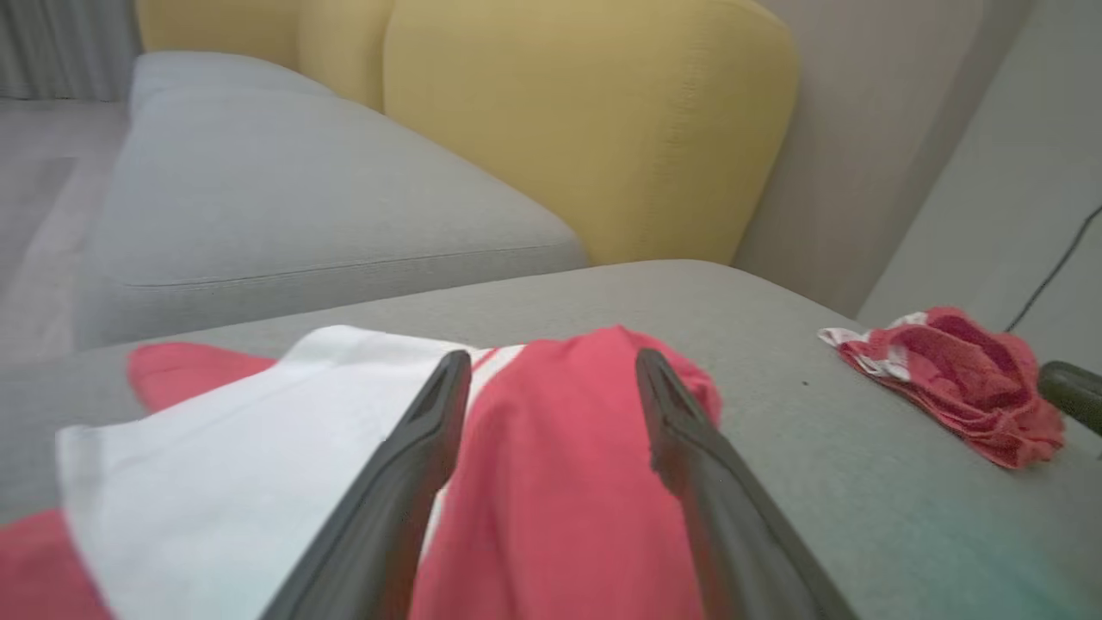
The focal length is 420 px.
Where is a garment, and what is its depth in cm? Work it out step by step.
Location: (962, 368)
Edge pixels: (926, 410), (982, 327)
Span in pixels = sqrt((982 - 926)^2 + (410 - 327)^2) = 100 px
True span ≈ 6.9 cm
Distance from the camera = focal length * true span / span in pixels = 420 * 6.9 / 100 = 29.0 cm
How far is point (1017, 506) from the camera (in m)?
0.240
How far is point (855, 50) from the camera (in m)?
0.611
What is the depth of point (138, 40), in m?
2.234
